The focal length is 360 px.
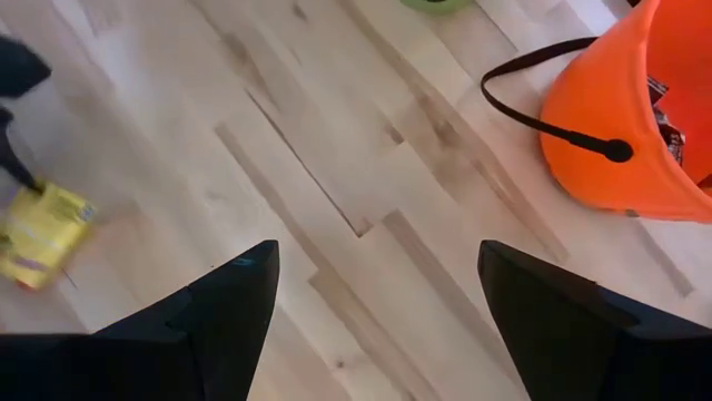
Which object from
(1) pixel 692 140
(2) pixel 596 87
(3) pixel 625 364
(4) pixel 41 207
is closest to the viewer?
(3) pixel 625 364

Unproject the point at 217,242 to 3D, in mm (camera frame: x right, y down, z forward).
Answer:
(-118, 37, 310)

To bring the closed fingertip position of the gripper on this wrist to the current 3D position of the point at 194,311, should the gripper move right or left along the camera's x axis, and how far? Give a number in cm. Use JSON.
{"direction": "left", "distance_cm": 3.9}

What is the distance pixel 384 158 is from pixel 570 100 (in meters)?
0.15

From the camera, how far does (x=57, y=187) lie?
30.1cm

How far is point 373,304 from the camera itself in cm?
31.4

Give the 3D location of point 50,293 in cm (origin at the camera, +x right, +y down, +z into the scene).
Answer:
(-25.1, 7.8, 29.5)

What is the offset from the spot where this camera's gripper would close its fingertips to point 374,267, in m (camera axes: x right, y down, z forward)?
(0.006, 0.042, 0.208)

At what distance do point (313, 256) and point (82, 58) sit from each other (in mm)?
269

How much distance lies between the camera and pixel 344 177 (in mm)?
323

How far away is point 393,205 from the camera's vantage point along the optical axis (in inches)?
12.76

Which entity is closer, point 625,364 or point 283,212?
point 625,364

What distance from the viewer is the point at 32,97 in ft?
1.02

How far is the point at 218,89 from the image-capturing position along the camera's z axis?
0.32 metres

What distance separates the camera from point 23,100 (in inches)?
12.22

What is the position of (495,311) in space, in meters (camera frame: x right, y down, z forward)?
(0.038, 0.030, 0.096)

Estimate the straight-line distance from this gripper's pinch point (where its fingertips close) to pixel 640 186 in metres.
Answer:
0.21

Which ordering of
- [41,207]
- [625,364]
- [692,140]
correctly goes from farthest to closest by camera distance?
[692,140] → [41,207] → [625,364]

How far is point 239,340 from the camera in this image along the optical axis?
77mm

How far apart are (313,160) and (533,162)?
205mm

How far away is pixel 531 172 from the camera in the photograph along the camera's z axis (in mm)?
336

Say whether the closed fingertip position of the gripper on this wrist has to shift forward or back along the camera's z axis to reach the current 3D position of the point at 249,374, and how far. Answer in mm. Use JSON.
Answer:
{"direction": "back", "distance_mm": 26}

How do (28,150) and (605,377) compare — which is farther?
(28,150)

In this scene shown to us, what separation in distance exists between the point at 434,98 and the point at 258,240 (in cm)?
20.4

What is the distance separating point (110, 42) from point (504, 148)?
370 millimetres

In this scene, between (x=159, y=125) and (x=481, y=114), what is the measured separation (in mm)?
291

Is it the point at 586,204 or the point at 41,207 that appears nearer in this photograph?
the point at 41,207
